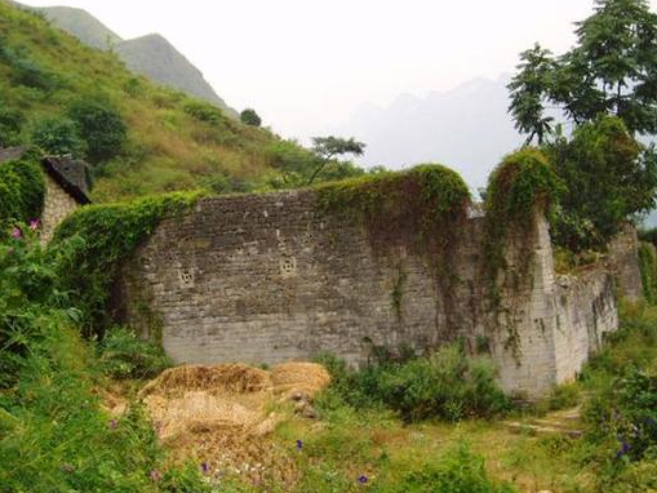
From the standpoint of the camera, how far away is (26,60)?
105 ft

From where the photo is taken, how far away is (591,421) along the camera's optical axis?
378 inches

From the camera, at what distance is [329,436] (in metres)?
7.36

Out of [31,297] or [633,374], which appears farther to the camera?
[633,374]

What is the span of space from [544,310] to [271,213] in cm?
495

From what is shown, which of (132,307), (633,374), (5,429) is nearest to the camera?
(5,429)

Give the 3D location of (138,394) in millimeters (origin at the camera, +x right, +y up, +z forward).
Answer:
(-2745, -2136, 10108)

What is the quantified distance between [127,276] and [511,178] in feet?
23.6

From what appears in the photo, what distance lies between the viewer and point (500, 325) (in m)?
11.7

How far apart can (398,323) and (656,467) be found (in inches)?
220

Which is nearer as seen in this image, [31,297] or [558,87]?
[31,297]

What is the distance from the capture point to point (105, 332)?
12.7 meters

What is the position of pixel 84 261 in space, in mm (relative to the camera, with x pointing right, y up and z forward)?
(-4588, -278, 13093)

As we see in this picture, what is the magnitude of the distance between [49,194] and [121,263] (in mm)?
4772

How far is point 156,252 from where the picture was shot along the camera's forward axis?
1298cm

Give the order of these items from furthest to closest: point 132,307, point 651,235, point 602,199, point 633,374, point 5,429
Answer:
1. point 651,235
2. point 602,199
3. point 132,307
4. point 633,374
5. point 5,429

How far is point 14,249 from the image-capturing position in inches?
251

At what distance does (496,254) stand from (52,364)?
7.45 meters

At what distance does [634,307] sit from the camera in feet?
56.9

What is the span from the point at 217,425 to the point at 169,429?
22.3 inches

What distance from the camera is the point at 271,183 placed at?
92.7 ft

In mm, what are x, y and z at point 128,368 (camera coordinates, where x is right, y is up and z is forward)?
(-3351, -2041, 11696)

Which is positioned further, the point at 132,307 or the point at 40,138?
the point at 40,138
